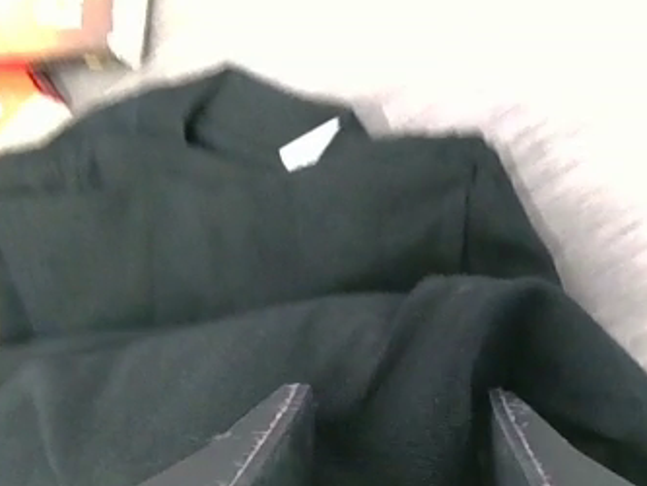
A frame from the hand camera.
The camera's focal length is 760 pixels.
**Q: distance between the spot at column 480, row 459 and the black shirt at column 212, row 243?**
Looks like 5 inches.

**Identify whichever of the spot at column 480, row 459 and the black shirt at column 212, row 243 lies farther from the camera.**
Farther: the black shirt at column 212, row 243

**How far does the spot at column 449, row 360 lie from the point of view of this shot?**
6 inches, roughly.

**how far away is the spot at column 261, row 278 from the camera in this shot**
9 inches or so.

